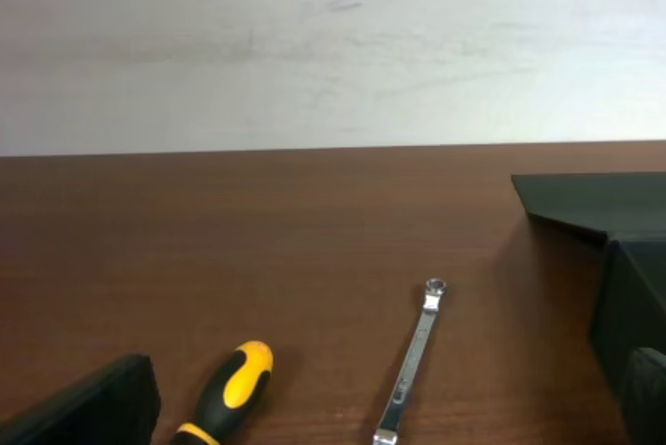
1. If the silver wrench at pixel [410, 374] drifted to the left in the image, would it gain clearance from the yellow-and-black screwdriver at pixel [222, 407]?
no
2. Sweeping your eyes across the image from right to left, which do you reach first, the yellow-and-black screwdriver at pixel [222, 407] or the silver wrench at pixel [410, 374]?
the silver wrench
